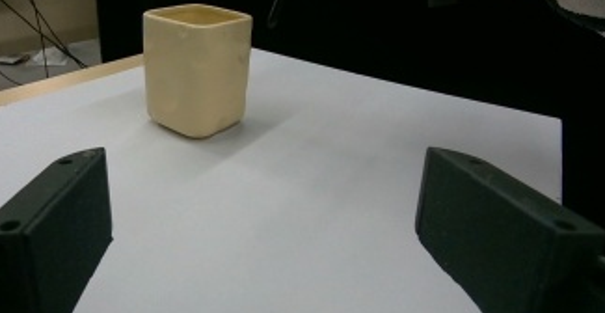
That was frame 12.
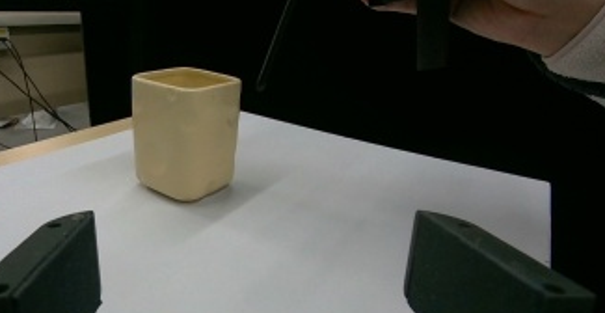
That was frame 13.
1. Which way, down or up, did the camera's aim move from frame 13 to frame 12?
down
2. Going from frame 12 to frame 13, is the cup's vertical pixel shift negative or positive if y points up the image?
negative
